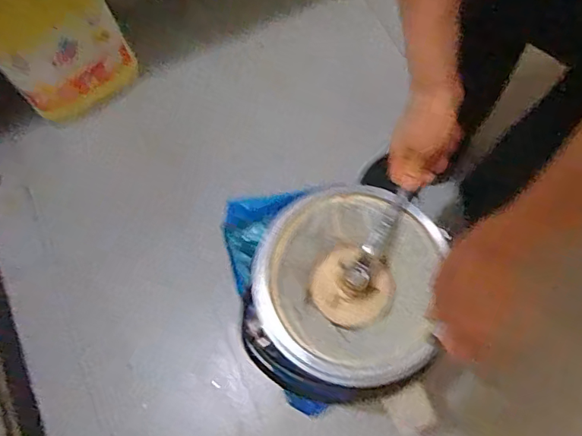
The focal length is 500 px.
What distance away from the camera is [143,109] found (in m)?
1.06

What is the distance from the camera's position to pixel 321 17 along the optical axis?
3.770 feet

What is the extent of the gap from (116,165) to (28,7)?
1.093ft

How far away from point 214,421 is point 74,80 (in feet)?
2.26

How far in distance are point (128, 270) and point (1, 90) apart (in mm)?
429

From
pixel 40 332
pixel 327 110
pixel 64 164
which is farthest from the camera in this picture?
pixel 327 110

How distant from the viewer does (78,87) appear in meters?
0.96

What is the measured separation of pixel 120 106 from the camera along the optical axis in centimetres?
103.0

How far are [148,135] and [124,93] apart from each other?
0.10m

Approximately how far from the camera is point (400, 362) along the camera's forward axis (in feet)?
1.62

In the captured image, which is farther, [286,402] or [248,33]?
[248,33]

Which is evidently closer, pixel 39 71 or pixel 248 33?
pixel 39 71

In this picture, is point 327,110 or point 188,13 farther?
point 327,110

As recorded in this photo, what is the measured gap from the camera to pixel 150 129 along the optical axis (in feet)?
3.56

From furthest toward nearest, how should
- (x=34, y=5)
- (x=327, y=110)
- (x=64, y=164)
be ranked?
(x=327, y=110) > (x=64, y=164) > (x=34, y=5)

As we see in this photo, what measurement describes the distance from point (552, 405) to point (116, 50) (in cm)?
110.5

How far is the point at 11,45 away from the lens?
0.85m

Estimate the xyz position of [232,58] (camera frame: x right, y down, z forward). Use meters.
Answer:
(-0.132, -0.356, 1.115)

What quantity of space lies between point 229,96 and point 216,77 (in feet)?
0.17

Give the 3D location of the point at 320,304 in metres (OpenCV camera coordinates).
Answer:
(0.034, 0.100, 0.578)

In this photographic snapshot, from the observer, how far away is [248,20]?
109.5cm

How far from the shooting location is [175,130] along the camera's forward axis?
111.3 cm

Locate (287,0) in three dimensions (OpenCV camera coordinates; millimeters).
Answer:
(-8, -488, 1116)
